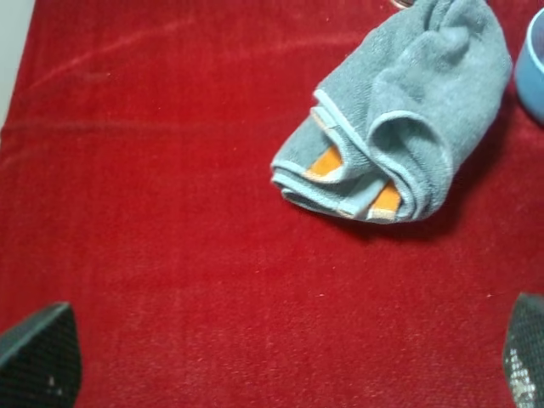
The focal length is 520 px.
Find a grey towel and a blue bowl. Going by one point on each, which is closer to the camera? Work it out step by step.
Grey towel: pixel (410, 102), depth ≈ 34.3 cm
Blue bowl: pixel (529, 67), depth ≈ 40.5 cm
Comparison: 34.3 < 40.5
Answer: grey towel
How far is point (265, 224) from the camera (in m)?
0.399
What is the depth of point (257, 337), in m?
0.358
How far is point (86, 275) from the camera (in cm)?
38.4
